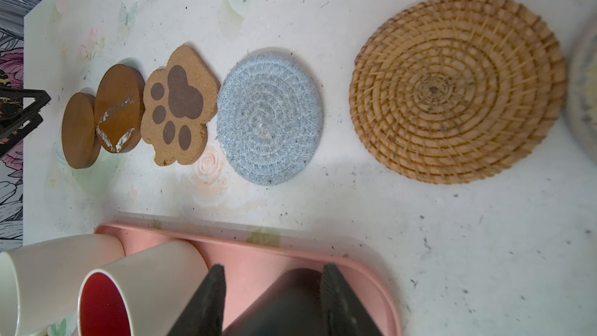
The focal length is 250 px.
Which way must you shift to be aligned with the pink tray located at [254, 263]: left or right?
left
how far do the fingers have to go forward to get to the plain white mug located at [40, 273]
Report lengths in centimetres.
9.9 cm
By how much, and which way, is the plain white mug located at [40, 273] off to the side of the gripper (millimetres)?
left 226 mm
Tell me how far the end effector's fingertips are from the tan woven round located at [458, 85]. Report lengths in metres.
0.146 m
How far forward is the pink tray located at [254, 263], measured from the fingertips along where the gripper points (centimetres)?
8.4 cm
